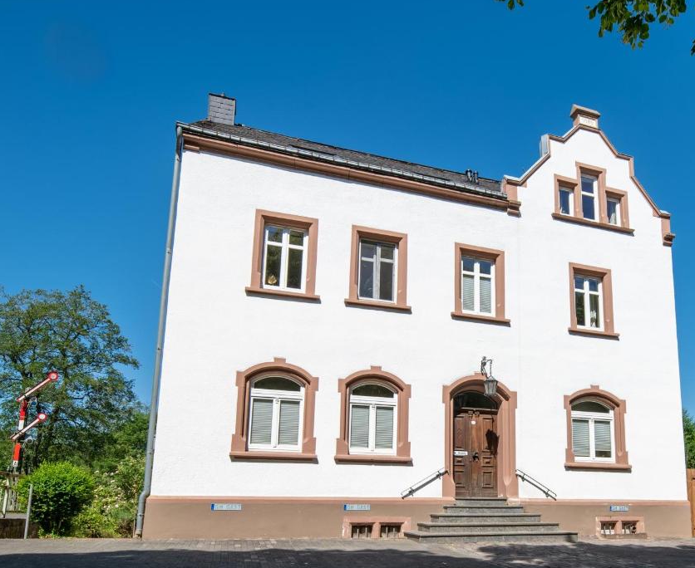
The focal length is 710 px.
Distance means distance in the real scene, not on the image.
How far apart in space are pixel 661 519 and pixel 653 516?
27cm

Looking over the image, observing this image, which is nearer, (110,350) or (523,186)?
(523,186)

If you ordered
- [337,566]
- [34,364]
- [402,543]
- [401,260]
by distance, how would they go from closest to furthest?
[337,566], [402,543], [401,260], [34,364]

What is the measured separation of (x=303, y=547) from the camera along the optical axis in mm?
12676

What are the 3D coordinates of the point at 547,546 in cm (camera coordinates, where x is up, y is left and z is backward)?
(-518, -393, -1402)

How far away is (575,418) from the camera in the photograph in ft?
57.3

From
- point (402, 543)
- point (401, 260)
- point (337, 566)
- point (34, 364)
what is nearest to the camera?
point (337, 566)

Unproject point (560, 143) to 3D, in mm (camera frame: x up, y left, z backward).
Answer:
(3723, -5633, -18797)

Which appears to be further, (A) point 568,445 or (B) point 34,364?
(B) point 34,364

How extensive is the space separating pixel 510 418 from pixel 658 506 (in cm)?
474

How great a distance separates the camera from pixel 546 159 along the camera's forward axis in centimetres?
1856

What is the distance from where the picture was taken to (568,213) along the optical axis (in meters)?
18.7

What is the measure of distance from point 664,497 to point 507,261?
7.17m

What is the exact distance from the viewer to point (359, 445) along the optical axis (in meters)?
15.2

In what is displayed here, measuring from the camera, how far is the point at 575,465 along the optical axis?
665 inches

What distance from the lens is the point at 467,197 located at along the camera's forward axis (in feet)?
57.1

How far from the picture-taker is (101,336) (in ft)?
118

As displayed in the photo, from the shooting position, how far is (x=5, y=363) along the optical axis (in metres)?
33.8

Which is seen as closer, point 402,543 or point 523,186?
point 402,543

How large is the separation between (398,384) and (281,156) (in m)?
5.63

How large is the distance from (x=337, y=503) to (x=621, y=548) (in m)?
5.78

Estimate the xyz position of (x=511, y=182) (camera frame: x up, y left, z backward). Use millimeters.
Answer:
(2588, -4172, -18083)

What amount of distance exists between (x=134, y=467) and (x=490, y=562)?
40.7ft
